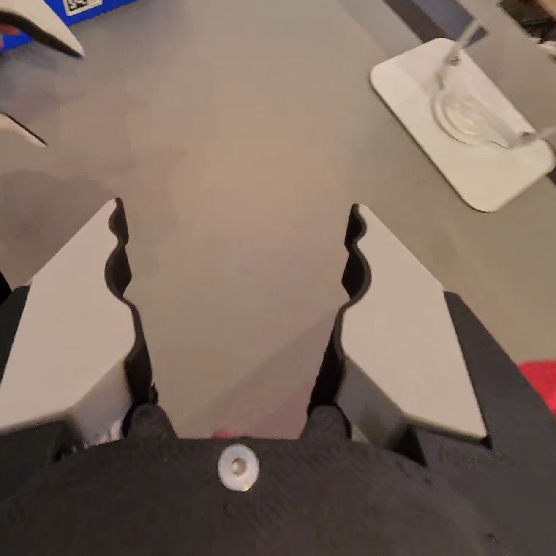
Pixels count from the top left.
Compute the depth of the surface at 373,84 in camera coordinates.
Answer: Its depth is about 41.4 cm.
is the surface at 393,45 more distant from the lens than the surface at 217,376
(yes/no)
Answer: Yes
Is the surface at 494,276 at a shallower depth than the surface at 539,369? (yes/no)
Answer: No
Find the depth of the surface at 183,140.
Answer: The depth is 33.0 cm.
